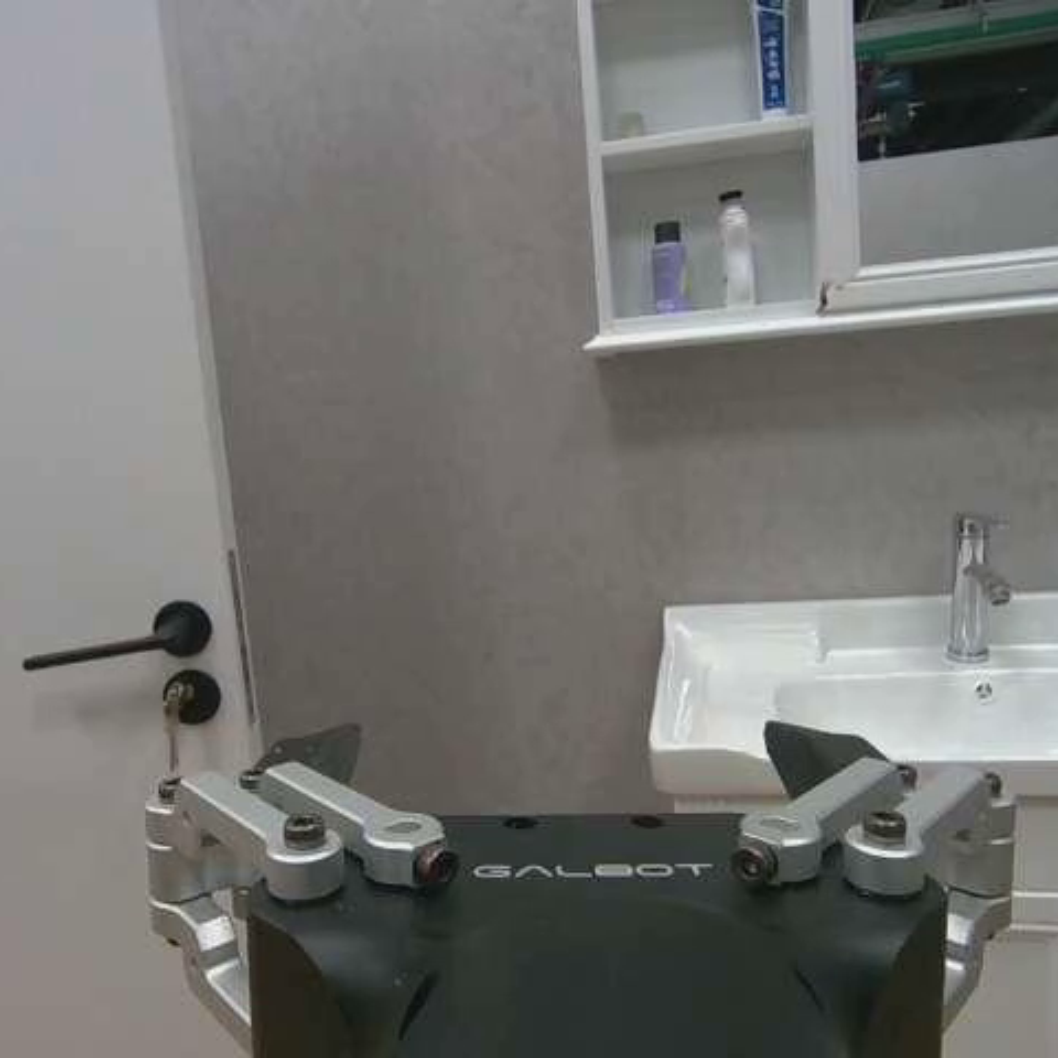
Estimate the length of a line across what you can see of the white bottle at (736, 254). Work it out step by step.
Physical size ≈ 14.3 cm
Edges: (731, 190), (741, 302)
Apparent size = √((741 - 731)² + (302 - 190)²) = 112 px
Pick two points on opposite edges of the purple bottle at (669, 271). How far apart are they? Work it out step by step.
Physical size ≈ 11.8 cm
Edges: (667, 221), (672, 311)
Apparent size = √((672 - 667)² + (311 - 221)²) = 90 px
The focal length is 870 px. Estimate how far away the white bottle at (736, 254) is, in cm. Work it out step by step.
Depth = focal length × physical size / apparent size = 870 × 14.3 / 112 = 111.1 cm
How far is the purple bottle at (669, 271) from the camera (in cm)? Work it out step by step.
Depth = focal length × physical size / apparent size = 870 × 11.8 / 90 = 114.1 cm
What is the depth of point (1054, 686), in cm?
105.8
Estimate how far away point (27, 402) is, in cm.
75.4
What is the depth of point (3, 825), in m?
0.831
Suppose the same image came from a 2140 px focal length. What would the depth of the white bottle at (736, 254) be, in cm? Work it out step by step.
Depth = focal length × physical size / apparent size = 2140 × 14.3 / 112 = 273.2 cm
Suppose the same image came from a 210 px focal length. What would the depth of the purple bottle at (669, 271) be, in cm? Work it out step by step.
Depth = focal length × physical size / apparent size = 210 × 11.8 / 90 = 27.5 cm
